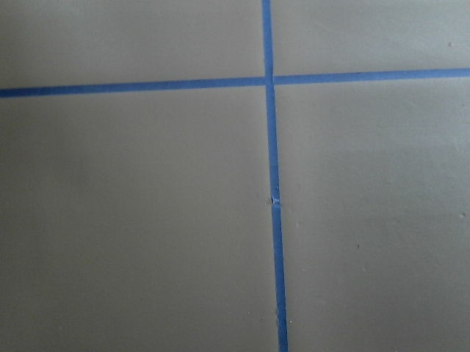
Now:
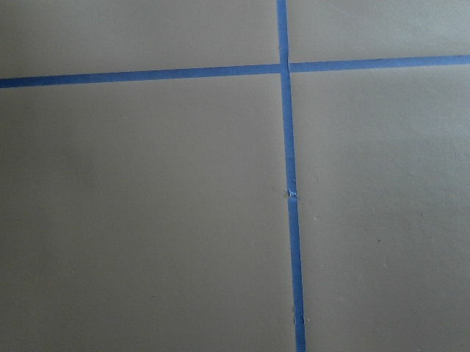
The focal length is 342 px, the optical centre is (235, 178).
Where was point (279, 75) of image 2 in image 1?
[264, 87]
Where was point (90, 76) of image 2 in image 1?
[84, 87]
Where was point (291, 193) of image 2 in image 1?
[275, 200]
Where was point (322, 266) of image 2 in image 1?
[303, 270]
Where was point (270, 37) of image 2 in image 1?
[256, 51]
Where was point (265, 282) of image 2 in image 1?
[249, 285]
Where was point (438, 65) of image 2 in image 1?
[416, 79]
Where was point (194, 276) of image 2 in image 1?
[182, 279]
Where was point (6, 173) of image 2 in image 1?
[2, 179]
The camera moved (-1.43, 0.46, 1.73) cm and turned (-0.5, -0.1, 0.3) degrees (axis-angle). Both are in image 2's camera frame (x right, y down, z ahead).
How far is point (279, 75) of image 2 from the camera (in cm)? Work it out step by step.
Same point in image 1: (264, 87)
Lens distortion: small
With the camera's turn undone = (264, 87) rotated by (0.5, 0.1, -0.3) degrees = (264, 84)
Shift in x = 264 - 279 = -15 px
Pixels from centre = 264 - 235 = 29 px
Depth = (focal length · move right - pixels from centre · move ahead) / shift = (342 · (-1.43) - 29 · 1.73) / (-15) = (-489.06 - 50.17) / (-15) = -539.23 / (-15) = 35.9 cm
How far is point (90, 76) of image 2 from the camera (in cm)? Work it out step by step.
Same point in image 1: (84, 87)
Lens distortion: small
With the camera's turn undone = (84, 87) rotated by (0.5, 0.1, -0.3) degrees = (84, 85)
Shift in y = 85 - 76 = 9 px, too small to triangulate
Depth by eye ≈ 35.9 cm
